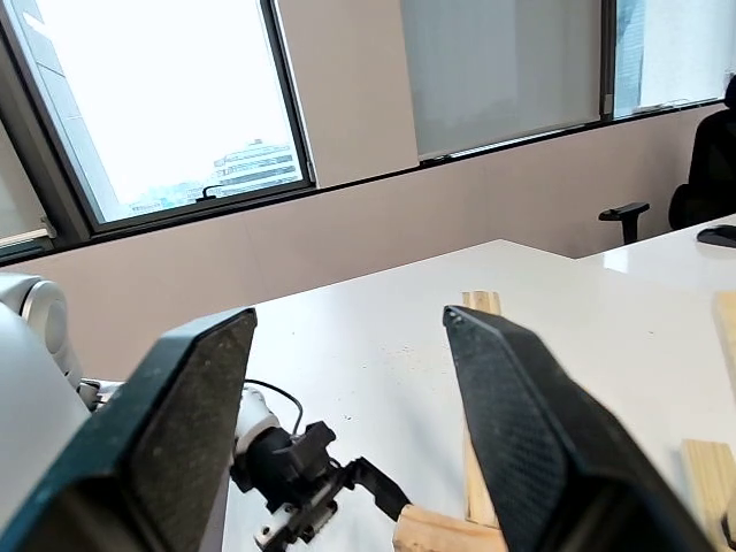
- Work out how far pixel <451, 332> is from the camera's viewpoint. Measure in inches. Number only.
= 4.0
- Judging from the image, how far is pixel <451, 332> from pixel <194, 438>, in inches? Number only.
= 2.7
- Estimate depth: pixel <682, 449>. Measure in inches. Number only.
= 12.8
